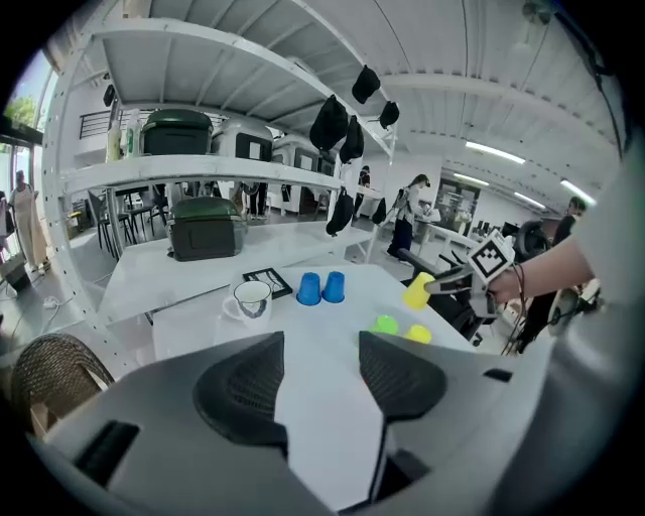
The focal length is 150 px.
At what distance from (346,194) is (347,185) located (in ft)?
0.241

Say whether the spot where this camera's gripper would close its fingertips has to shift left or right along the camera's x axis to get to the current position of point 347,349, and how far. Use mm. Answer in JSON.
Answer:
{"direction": "right", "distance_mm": 48}

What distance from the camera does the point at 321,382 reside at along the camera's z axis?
231mm

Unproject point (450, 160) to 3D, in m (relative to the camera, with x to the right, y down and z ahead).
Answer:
(4.171, -3.153, 3.521)

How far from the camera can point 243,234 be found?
636mm

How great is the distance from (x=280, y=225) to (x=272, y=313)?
1002 mm

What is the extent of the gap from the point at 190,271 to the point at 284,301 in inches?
15.12

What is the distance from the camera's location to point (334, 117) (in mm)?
508

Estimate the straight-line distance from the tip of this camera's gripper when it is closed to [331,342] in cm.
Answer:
24.8

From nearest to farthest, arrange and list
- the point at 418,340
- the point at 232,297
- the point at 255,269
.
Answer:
the point at 418,340, the point at 232,297, the point at 255,269

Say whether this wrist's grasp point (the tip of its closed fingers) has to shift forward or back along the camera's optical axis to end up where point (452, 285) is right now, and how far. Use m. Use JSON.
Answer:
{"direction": "forward", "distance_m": 0.146}

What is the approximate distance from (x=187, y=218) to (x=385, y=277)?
0.819 meters

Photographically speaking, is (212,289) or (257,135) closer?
(212,289)

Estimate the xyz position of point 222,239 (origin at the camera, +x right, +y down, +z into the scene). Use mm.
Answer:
(-403, -76, 550)

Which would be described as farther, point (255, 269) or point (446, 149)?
point (446, 149)

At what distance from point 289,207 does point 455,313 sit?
403.0 cm

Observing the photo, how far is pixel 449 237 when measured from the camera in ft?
5.990

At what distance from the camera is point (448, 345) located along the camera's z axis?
0.305 meters

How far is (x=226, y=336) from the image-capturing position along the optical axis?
0.279 m

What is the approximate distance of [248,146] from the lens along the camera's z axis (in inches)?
23.23

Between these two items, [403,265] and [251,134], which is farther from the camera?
[403,265]

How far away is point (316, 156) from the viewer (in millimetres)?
907

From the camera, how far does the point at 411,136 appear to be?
3022 millimetres

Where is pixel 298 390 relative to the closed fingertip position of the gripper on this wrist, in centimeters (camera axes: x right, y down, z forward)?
(-4.8, 17.6, 10.2)

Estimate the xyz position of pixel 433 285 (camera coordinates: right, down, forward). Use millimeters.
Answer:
(248, 61, 290)

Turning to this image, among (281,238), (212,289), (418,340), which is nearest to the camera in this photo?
(418,340)

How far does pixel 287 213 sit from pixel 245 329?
4032mm
